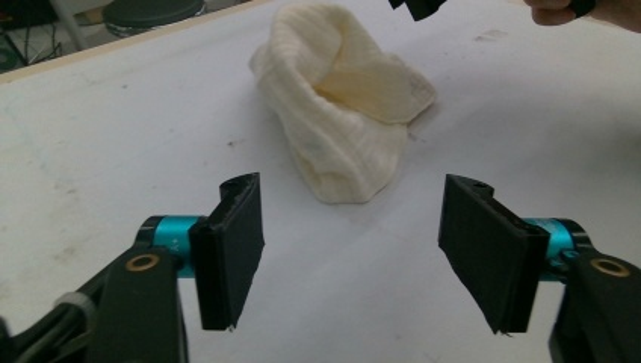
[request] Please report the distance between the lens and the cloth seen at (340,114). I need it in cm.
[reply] approx. 21.4 cm
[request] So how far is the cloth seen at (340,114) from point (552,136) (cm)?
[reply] approx. 18.8 cm
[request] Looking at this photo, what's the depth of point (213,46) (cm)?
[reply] approx. 39.4 cm
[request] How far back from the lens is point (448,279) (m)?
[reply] approx. 0.182 m
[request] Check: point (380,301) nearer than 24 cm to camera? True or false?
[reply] true
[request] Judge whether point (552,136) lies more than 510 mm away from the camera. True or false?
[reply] false
